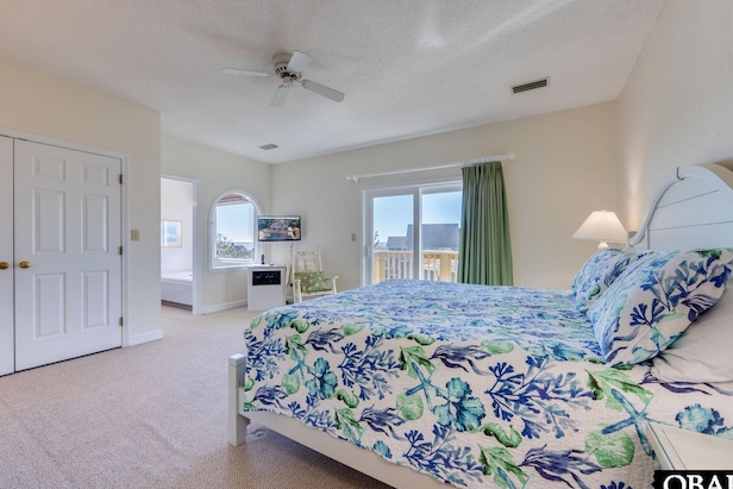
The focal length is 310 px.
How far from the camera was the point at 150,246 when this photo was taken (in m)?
3.42

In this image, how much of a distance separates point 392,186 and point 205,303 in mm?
3272

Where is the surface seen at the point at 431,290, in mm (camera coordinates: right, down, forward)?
(485, 347, 2332)

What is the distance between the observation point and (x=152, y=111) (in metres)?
3.38

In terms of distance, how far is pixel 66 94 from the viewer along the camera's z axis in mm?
2811

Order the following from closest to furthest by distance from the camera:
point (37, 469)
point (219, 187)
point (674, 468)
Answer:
1. point (674, 468)
2. point (37, 469)
3. point (219, 187)

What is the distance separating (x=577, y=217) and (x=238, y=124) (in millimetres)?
3926

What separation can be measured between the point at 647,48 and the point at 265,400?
3.28m

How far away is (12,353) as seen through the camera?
2554 mm

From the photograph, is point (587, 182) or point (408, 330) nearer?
point (408, 330)

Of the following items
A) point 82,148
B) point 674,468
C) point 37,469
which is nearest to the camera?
point 674,468

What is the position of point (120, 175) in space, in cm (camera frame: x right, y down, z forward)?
(-247, -69, 317)

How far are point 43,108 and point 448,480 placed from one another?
3975 mm

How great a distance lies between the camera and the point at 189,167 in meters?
4.43

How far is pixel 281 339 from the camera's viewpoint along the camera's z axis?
4.86 feet

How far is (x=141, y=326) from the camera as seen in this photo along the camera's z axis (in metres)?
3.34

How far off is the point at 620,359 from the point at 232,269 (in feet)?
16.7

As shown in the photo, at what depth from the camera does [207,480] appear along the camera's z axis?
1.44m

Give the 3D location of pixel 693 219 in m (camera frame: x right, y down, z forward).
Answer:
(1.54, -0.12, 1.46)

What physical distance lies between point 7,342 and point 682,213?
4678 millimetres

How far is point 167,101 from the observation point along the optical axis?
3.15 meters

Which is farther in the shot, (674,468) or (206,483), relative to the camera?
(206,483)

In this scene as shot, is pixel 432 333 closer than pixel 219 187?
Yes
